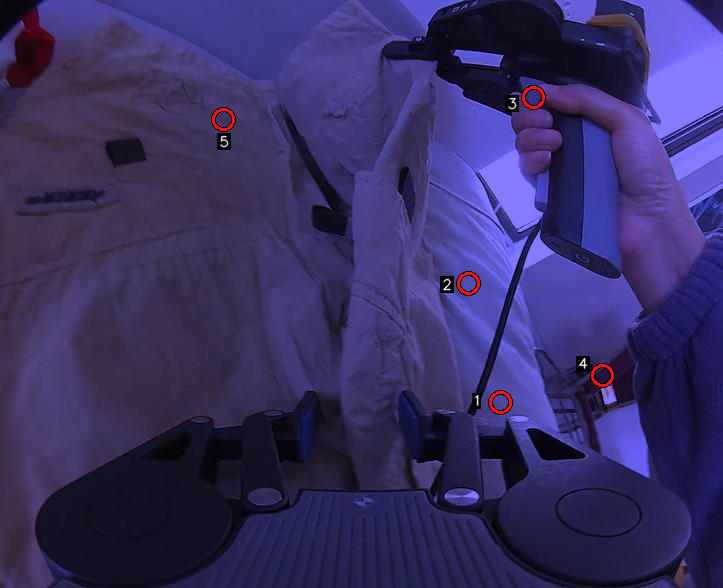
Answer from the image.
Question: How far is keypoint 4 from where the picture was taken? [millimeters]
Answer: 1649

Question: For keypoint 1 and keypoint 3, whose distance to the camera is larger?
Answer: keypoint 1

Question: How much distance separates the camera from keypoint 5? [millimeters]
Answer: 262

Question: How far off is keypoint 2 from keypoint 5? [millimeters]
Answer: 315

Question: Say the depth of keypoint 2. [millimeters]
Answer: 366

